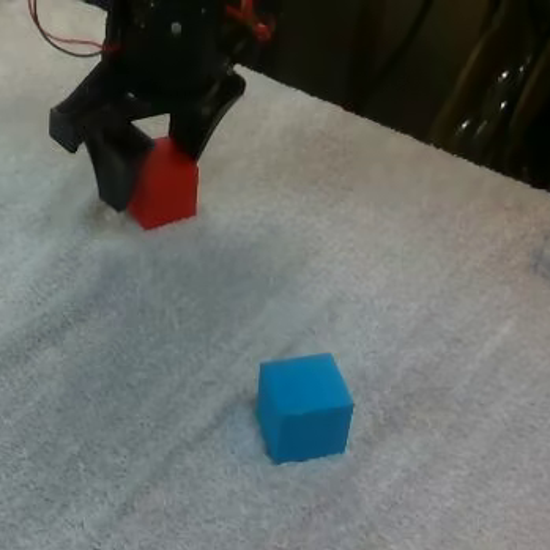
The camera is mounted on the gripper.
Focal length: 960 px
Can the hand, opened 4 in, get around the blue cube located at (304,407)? yes
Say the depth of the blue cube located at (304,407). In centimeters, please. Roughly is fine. 49 cm
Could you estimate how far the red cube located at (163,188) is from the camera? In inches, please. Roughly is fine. 24 in
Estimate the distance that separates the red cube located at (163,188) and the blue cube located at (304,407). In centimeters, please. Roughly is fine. 21 cm
